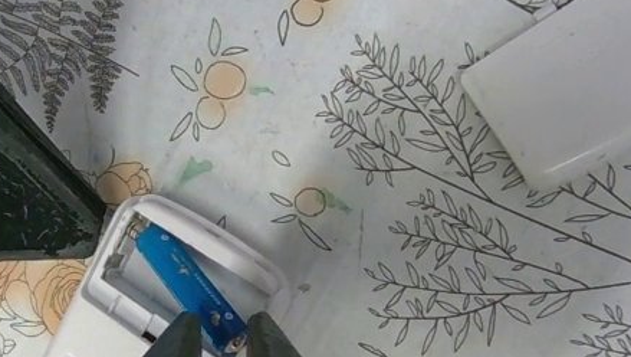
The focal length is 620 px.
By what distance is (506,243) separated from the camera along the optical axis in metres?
0.159

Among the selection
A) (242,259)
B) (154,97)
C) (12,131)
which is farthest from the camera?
(154,97)

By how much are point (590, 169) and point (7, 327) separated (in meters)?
0.174

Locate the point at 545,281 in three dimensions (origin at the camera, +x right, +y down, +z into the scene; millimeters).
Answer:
(55, 25, 157)

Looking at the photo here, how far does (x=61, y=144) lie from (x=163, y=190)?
0.129 feet

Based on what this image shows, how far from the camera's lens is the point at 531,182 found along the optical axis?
6.11 inches

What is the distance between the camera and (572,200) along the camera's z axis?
0.158m

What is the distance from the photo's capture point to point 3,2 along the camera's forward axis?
200 millimetres

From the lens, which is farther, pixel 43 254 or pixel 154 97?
pixel 154 97

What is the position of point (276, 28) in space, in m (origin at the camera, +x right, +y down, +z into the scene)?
(-0.011, -0.041, 0.178)

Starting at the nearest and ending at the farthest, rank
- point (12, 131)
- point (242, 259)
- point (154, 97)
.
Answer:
point (12, 131) → point (242, 259) → point (154, 97)

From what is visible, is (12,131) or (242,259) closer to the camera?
(12,131)

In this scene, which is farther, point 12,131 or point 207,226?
point 207,226

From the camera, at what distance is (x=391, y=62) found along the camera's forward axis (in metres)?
0.170

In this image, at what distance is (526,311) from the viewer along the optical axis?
157 mm

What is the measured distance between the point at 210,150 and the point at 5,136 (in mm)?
59

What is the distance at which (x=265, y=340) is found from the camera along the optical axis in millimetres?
119

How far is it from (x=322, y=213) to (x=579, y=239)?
2.45 inches

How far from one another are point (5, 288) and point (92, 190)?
0.051 metres

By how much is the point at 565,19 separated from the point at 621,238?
0.172ft

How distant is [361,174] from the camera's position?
6.64 inches

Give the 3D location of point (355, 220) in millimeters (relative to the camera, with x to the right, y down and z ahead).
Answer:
(10, 12, 168)

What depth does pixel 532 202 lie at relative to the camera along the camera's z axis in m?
0.159
